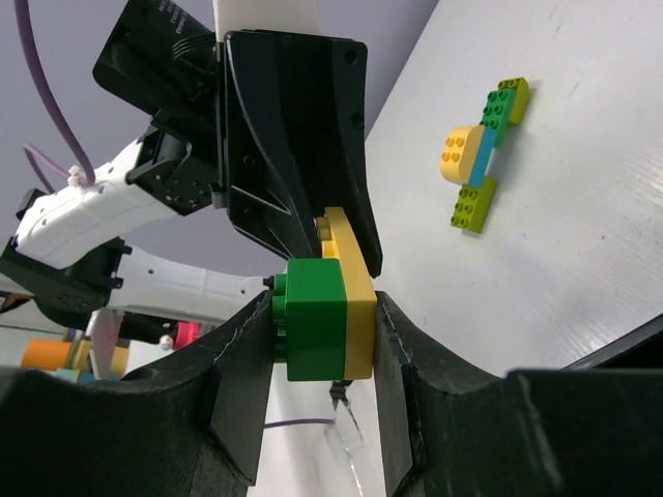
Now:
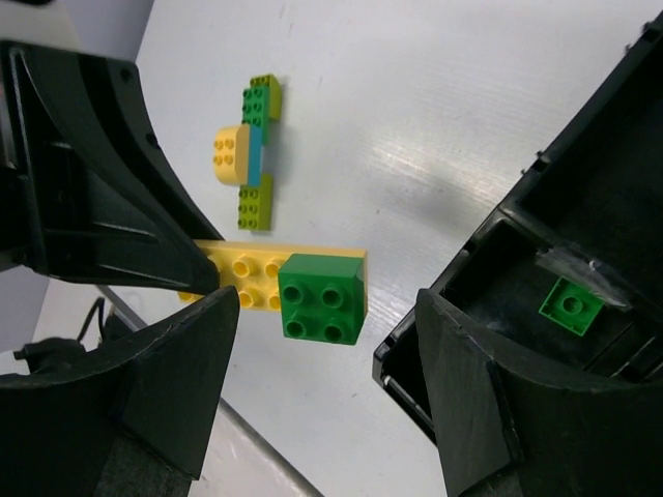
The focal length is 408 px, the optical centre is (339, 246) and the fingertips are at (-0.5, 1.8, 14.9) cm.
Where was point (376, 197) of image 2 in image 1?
[606, 221]
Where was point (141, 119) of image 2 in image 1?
[353, 99]
